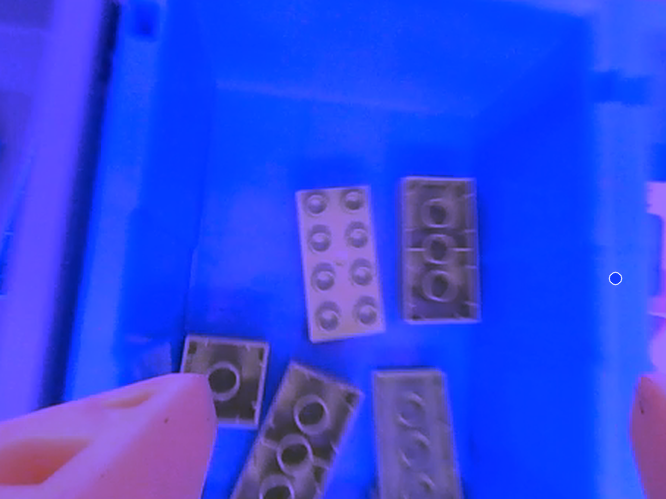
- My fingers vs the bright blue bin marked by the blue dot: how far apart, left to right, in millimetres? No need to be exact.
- Right by 60 millimetres.
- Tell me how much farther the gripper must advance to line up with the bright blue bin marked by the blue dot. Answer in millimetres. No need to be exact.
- 79 millimetres.
